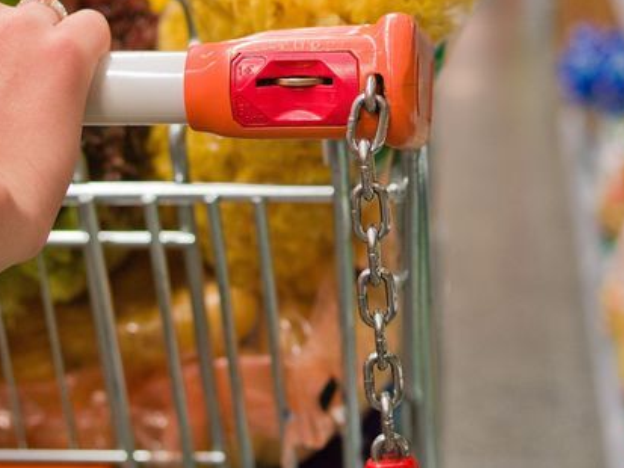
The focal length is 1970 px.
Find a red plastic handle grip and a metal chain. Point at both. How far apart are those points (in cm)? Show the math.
Red plastic handle grip: pixel (310, 80), depth ≈ 84.5 cm
Metal chain: pixel (373, 267), depth ≈ 85.8 cm
Difference in the image plane ≈ 8.5 cm
Depth difference = 85.8 − 84.5 = 1.3 cm
Distance = √(difference in the image plane² + depth difference²) = √(8.5² + 1.3²) = 8.6 cm
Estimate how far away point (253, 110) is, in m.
0.855
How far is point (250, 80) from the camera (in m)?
0.852
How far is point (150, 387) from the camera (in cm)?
109.2
